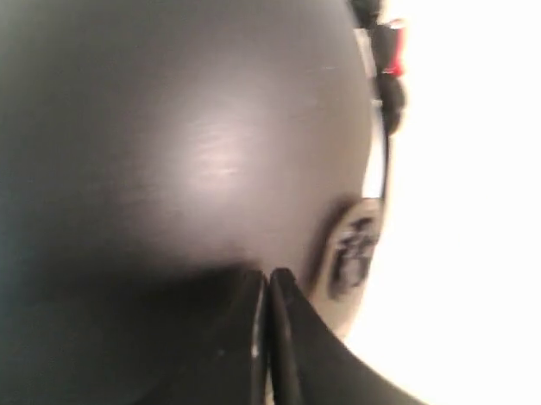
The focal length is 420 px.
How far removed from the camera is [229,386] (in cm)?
6.6

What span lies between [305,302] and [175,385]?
38 millimetres

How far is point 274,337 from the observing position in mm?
95

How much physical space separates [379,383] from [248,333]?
0.027 metres

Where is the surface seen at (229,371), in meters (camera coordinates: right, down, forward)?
(-0.007, 0.027, 0.071)

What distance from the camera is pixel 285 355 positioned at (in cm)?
8.0

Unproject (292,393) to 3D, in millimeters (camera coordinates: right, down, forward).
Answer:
(3, 29, 66)

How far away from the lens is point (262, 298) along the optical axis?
3.87 inches

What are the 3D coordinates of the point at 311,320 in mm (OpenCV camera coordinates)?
(8, 24, 88)

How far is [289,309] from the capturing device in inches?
3.64

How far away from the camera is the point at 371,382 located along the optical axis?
0.067m

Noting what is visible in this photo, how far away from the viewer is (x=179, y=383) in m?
0.067

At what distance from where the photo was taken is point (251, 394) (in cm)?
6.5

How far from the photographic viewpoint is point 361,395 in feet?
0.206
